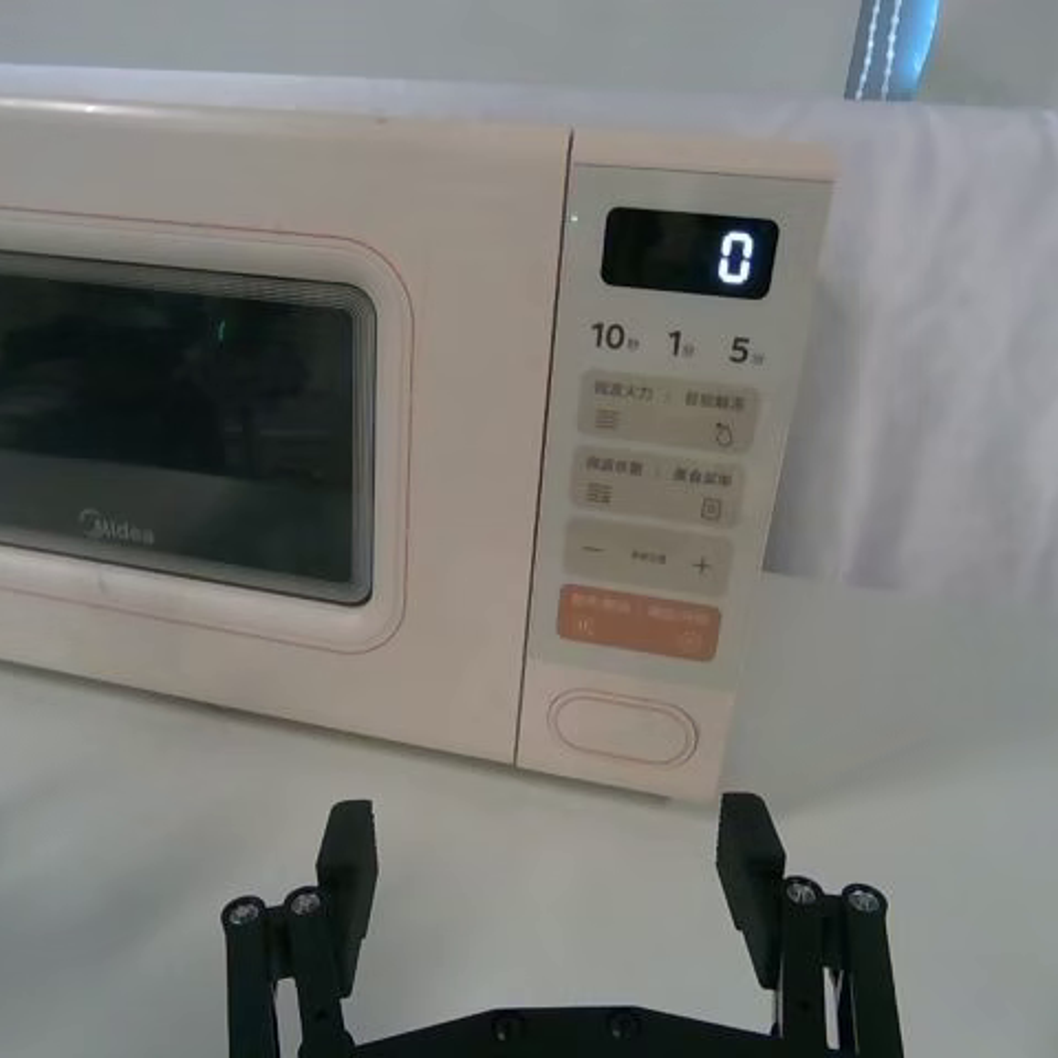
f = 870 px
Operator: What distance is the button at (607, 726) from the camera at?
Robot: 34 cm
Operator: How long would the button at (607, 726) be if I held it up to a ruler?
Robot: 6 cm
